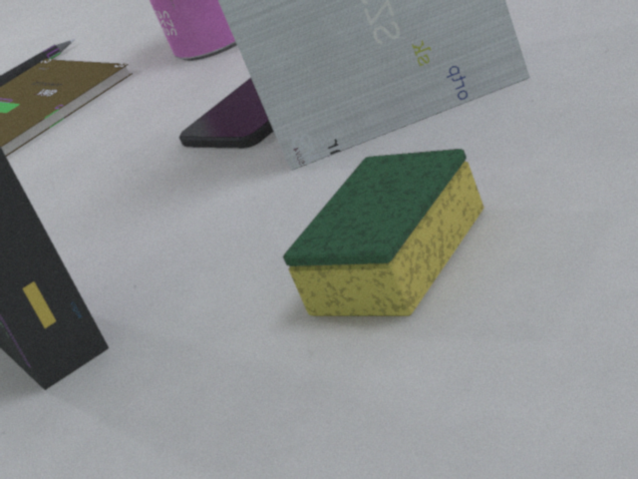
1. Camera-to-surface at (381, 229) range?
58.2 centimetres.
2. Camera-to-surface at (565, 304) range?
54.3 centimetres.
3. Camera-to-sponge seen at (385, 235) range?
57.6 centimetres.
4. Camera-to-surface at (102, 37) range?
116.8 centimetres.
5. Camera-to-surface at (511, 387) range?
50.8 centimetres.
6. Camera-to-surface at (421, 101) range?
75.1 centimetres.
